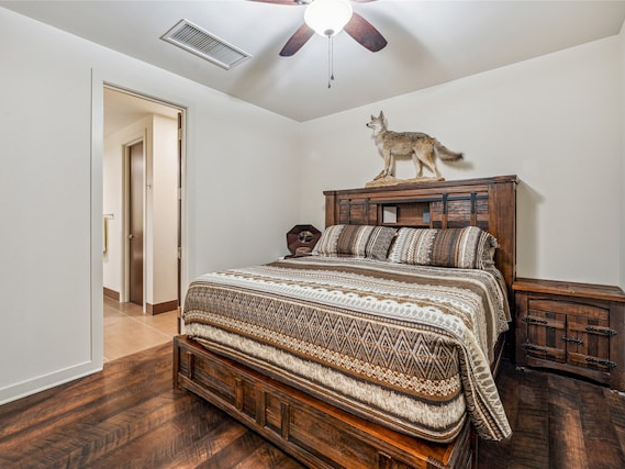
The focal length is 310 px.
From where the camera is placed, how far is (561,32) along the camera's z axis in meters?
2.32

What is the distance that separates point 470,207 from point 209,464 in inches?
106

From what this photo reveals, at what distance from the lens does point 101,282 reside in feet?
8.01

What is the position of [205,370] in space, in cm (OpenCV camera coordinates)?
(-66, 84, 192)

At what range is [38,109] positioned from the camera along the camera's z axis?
213 centimetres

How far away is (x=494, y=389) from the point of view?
120 cm

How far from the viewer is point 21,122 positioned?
6.76 ft

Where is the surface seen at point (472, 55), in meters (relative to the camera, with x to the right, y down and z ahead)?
(1.36, -1.52, 2.63)

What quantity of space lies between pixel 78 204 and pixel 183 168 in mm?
963

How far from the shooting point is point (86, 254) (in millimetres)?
2348

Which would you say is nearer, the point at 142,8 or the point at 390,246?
the point at 142,8

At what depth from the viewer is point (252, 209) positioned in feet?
12.0

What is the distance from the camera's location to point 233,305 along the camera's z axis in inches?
70.0

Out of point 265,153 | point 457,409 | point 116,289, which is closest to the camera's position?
point 457,409

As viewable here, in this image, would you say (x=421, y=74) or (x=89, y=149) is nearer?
(x=89, y=149)

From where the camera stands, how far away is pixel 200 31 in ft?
7.41

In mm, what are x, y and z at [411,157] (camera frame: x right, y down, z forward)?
(1077, -839, 3383)

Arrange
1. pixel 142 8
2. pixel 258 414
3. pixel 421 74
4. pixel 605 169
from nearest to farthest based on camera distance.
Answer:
pixel 258 414 → pixel 142 8 → pixel 605 169 → pixel 421 74

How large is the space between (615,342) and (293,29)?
312 centimetres

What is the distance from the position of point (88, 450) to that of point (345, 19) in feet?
8.43

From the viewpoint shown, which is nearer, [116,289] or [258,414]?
[258,414]

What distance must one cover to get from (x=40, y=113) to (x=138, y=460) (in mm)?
2273

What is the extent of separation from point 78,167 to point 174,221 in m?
1.89
